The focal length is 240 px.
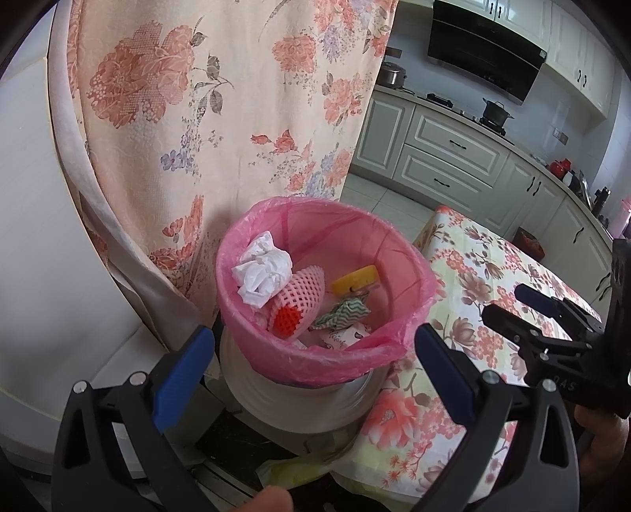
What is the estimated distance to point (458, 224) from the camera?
510 mm

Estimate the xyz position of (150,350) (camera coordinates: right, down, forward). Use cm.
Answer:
(-21.1, 11.8, 24.6)

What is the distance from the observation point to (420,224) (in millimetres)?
1590

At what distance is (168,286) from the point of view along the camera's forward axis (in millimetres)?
224

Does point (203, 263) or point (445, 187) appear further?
point (445, 187)

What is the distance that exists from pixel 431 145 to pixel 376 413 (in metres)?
1.75

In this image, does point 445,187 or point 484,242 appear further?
point 445,187

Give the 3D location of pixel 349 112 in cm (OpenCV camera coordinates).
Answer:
(8.9, -37.4, 53.0)

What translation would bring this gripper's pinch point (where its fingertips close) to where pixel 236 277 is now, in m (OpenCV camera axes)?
(-0.077, -0.018, 0.100)

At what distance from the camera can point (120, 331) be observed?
0.685 feet

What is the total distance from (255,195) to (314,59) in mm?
252

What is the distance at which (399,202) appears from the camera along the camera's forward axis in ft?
5.74

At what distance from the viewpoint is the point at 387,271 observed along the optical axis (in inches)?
13.27

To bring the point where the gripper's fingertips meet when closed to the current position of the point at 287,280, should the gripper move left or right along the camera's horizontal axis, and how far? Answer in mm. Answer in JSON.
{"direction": "left", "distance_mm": 32}

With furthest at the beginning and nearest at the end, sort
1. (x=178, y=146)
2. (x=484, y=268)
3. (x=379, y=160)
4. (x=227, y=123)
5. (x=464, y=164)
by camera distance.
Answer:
1. (x=379, y=160)
2. (x=464, y=164)
3. (x=484, y=268)
4. (x=227, y=123)
5. (x=178, y=146)

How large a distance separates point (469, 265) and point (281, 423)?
1.462ft

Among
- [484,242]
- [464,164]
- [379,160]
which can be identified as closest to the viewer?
[484,242]

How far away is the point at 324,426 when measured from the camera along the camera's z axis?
0.32 meters

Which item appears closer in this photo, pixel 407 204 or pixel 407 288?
pixel 407 288

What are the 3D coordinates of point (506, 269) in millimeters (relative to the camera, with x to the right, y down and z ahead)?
(439, 23, 426)

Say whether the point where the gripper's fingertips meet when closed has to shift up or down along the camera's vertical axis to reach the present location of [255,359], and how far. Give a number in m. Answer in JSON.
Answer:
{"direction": "down", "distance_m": 0.057}

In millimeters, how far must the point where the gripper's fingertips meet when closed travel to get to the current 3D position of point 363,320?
236

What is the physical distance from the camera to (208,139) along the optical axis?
24.5cm

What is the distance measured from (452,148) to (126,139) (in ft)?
5.93

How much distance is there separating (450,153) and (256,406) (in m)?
1.80

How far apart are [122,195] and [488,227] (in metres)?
2.08

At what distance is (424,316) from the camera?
0.22 metres
